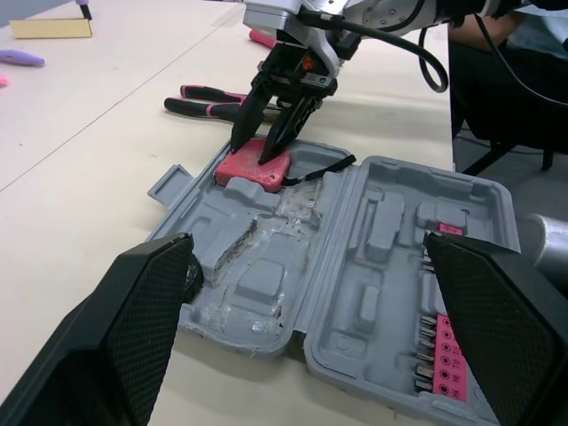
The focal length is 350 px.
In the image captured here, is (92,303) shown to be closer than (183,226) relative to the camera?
Yes

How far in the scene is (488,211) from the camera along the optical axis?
0.274 meters

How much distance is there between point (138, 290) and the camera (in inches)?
2.60

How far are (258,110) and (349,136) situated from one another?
0.109 metres

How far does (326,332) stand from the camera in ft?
0.661

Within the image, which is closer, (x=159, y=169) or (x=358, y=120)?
(x=159, y=169)

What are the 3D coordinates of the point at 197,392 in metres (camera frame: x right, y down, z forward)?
(-0.046, 0.099, 0.191)

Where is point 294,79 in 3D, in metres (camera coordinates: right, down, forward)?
(0.012, -0.115, 0.297)

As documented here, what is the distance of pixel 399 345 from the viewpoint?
0.199m

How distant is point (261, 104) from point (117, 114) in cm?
20.0

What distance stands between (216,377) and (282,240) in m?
0.103

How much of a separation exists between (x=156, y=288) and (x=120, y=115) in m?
0.396

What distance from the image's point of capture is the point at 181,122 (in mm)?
397

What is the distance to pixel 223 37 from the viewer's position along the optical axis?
594 mm

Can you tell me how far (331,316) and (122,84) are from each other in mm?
428

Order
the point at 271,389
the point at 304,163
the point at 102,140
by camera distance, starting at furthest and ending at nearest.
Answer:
1. the point at 102,140
2. the point at 304,163
3. the point at 271,389

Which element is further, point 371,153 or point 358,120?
point 358,120

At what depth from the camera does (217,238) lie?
0.820 ft

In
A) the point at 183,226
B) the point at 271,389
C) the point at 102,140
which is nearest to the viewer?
the point at 271,389

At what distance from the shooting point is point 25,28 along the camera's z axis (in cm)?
60.0

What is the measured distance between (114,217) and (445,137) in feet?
1.100

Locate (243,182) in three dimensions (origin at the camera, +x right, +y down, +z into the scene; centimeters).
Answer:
(-3.1, -2.6, 28.8)

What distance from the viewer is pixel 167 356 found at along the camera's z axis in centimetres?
8.3
